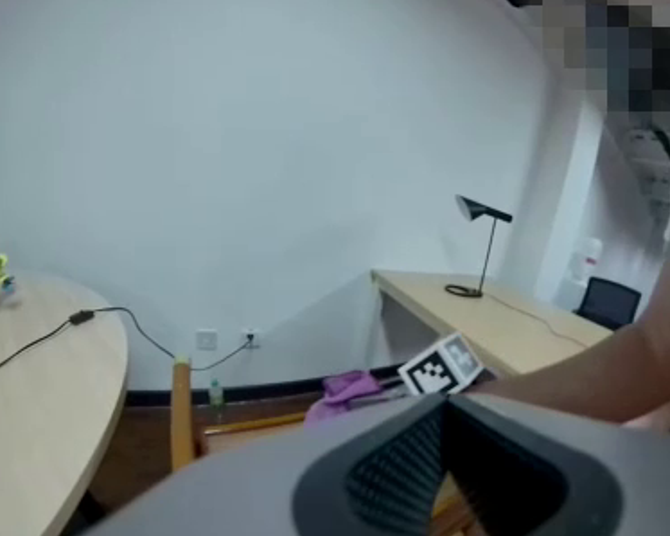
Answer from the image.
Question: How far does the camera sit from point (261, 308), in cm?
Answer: 124.4

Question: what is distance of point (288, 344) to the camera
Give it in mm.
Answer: 1339

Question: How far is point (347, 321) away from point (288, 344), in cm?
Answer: 31.5

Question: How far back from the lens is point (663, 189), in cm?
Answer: 218.9

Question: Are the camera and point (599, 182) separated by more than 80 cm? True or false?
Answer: true

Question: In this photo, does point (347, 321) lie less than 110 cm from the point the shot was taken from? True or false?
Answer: false

